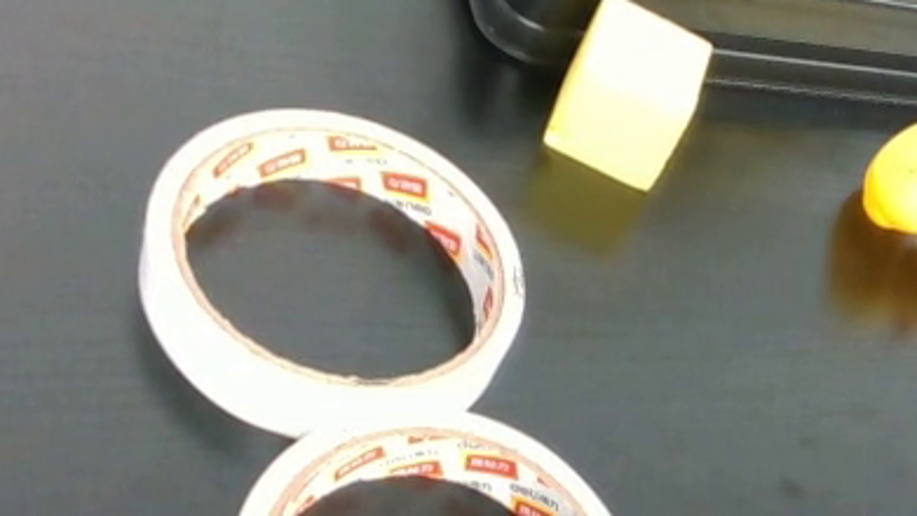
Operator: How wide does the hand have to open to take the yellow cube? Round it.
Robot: ~4 cm
